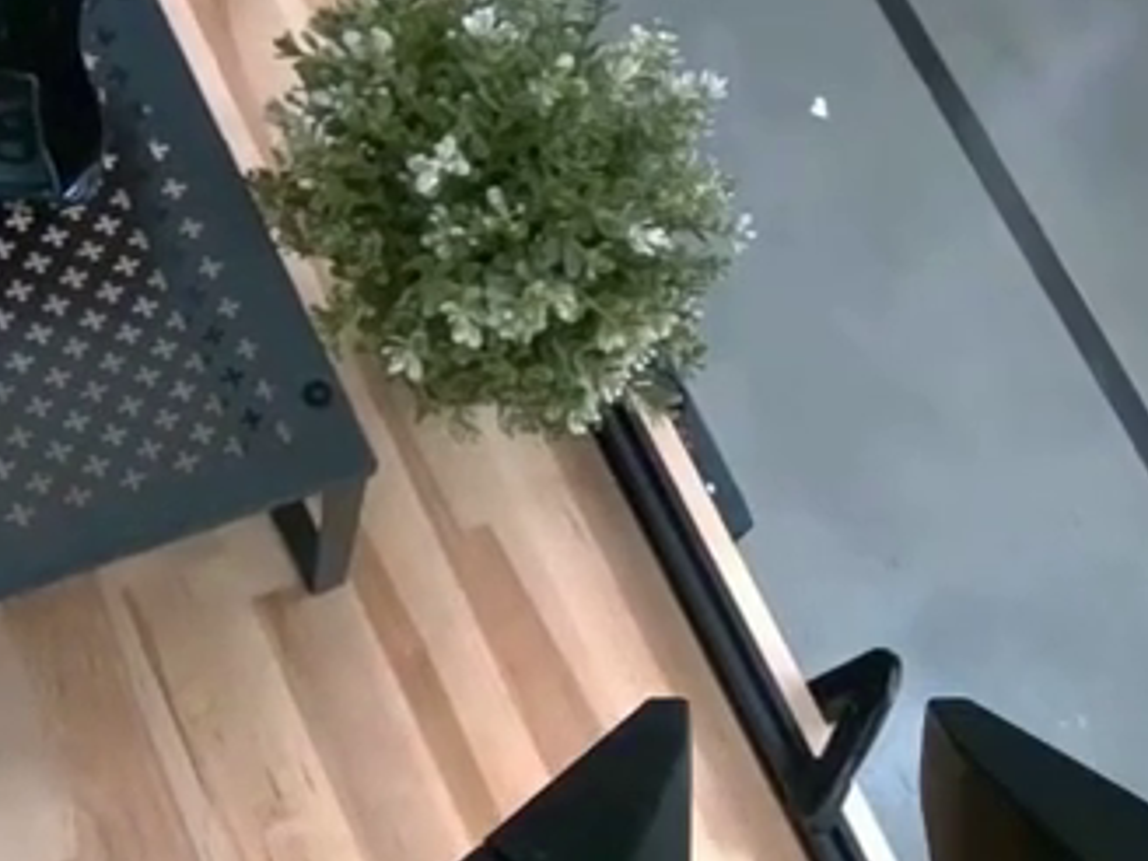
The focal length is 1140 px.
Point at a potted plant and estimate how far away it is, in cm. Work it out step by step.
Position in the image: (495, 180)
Edge pixels: (308, 29), (702, 354)
Size in pixels = sqrt((702 - 308)^2 + (354 - 29)^2) = 511 px
True size: about 20.3 cm
Distance = focal length * true size / size in pixels = 1140 * 20.3 / 511 = 45.3 cm
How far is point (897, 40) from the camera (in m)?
2.062
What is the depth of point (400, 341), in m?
0.410
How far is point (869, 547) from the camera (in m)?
1.657
